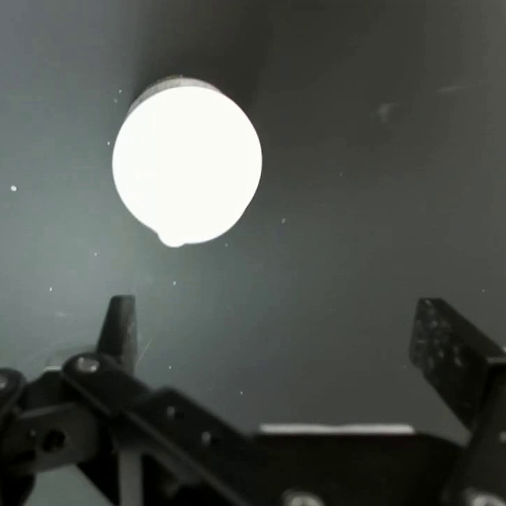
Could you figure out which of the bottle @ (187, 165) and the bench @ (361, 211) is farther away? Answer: the bench
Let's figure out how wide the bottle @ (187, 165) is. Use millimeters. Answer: 56 millimeters
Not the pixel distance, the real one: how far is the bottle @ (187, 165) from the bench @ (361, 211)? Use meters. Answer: 0.134 meters
